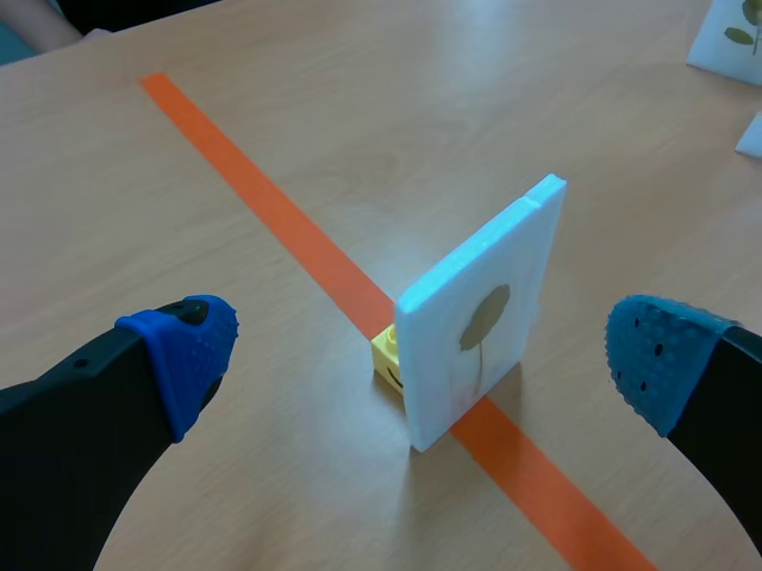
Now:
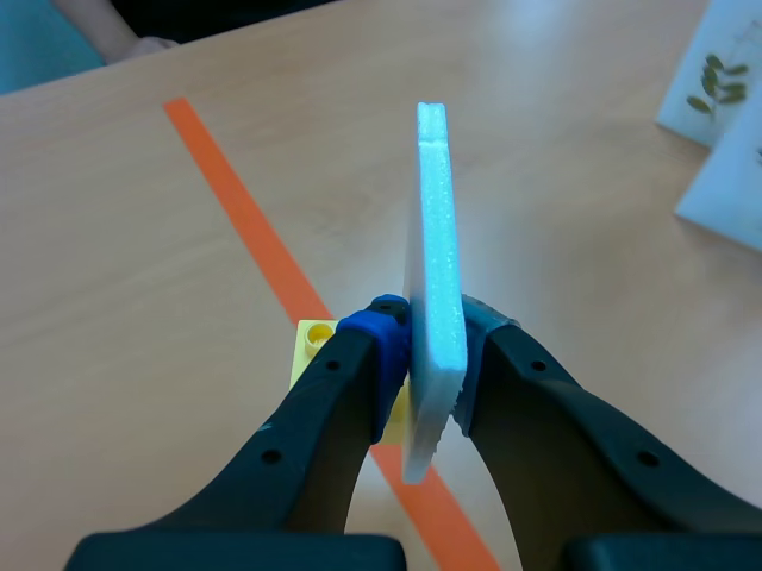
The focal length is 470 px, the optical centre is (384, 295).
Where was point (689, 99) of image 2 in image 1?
[728, 31]
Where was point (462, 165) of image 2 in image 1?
[492, 119]
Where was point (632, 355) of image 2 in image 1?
[739, 300]
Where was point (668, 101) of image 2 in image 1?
[700, 39]
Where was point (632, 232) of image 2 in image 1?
[697, 172]
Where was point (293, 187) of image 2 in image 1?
[305, 154]
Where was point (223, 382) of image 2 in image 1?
[258, 379]
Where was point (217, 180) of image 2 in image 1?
[213, 153]
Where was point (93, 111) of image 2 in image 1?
[55, 93]
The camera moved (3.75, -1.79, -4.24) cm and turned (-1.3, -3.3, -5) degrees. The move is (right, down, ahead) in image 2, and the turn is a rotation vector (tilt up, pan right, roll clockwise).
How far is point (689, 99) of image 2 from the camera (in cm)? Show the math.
In image 1: (728, 31)
Lens distortion: small
Without the rotation = (728, 31) rotated by (1.3, 3.3, 5) degrees = (800, 38)
Disparity in x = 800 - 689 = 111 px
Pixels from centre = 800 - 384 = 416 px
Depth = (focal length * move right - pixels from centre * move ahead) / disparity = (470 * 3.75 - 416 * (-4.24)) / 111 = (1762.5 - (-1763.84)) / 111 = 3526.34 / 111 = 31.8 cm
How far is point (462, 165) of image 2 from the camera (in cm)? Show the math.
In image 1: (492, 119)
Lens distortion: small
Without the rotation = (492, 119) rotated by (1.3, 3.3, 5) degrees = (538, 115)
Disparity in x = 538 - 462 = 76 px
Pixels from centre = 538 - 384 = 154 px
Depth = (focal length * move right - pixels from centre * move ahead) / disparity = (470 * 3.75 - 154 * (-4.24)) / 76 = (1762.5 - (-652.96)) / 76 = 2415.46 / 76 = 31.8 cm
